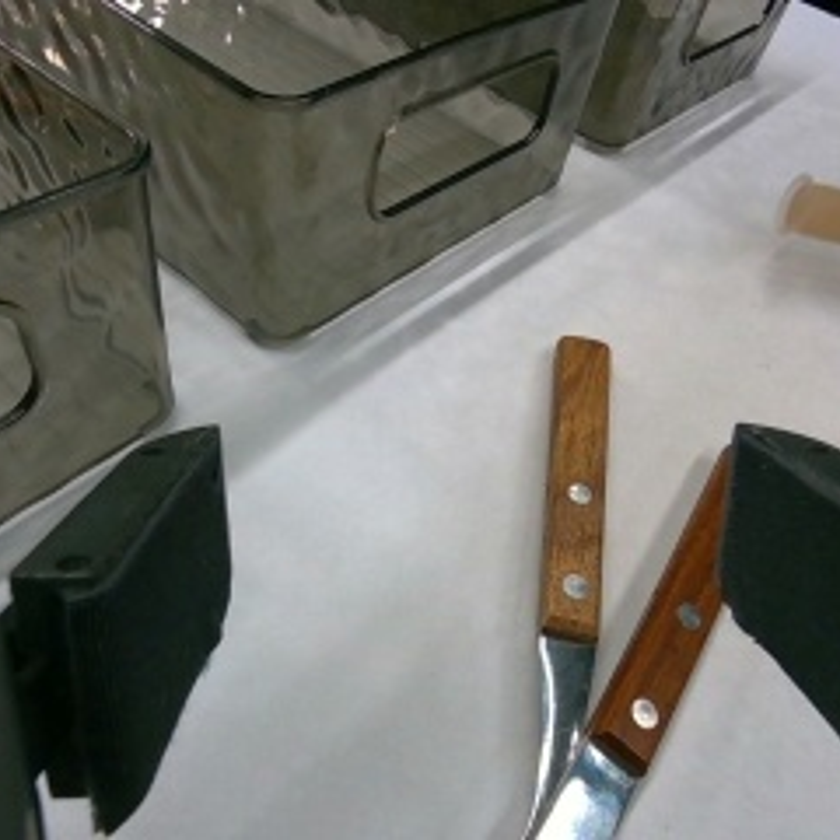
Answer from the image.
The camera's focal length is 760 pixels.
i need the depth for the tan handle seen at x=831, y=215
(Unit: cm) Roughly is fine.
26
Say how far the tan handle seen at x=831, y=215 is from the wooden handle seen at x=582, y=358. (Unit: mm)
117
